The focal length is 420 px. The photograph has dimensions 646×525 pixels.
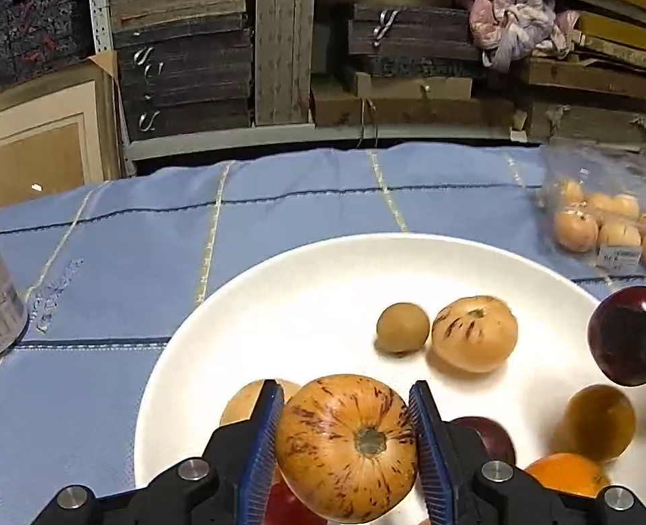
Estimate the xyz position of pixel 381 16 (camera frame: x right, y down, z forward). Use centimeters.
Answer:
(15.3, -68.9, 101.0)

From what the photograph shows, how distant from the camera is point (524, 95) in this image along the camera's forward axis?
3.636 ft

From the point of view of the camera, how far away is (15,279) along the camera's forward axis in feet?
0.985

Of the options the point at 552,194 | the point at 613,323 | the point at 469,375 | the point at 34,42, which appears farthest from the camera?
the point at 34,42

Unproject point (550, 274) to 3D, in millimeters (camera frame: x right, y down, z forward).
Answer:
(142, 6, 234)

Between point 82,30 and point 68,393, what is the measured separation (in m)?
1.201

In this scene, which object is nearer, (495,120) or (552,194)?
(552,194)

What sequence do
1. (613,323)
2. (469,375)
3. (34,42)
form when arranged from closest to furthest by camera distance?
(613,323), (469,375), (34,42)

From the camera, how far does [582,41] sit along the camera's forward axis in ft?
3.101

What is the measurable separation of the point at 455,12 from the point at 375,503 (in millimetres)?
1263

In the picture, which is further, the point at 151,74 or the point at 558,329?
the point at 151,74

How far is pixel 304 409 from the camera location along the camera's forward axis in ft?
0.324

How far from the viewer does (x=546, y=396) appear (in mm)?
195

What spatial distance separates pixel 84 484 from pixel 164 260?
0.186m

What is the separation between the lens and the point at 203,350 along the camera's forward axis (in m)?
0.201

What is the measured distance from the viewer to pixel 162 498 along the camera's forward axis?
63mm

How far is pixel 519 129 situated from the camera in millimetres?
1177

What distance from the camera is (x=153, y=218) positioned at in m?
0.362

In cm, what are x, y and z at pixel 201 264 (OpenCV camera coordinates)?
(-9.2, 0.1, 30.6)

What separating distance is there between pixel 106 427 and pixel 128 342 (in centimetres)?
6.4

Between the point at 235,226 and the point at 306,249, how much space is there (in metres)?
0.112

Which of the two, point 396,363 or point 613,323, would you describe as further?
point 396,363

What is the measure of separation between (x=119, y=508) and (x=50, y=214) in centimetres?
42.9
